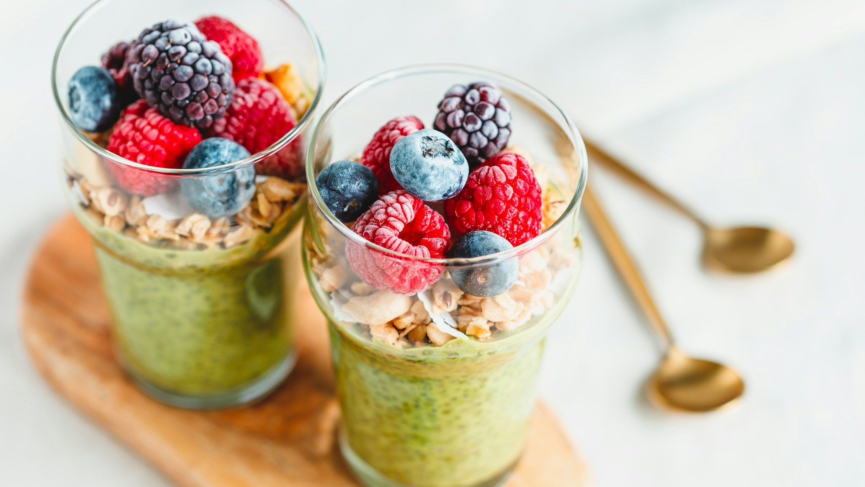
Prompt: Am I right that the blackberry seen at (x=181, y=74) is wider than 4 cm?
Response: no

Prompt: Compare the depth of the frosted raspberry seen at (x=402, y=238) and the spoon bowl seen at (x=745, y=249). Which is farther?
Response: the spoon bowl

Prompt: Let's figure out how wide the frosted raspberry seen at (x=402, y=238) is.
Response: 2.0 cm

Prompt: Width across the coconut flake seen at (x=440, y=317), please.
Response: 0.4 cm

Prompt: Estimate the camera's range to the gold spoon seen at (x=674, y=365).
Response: 39.2 cm

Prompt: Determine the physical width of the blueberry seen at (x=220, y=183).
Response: 1.7 cm

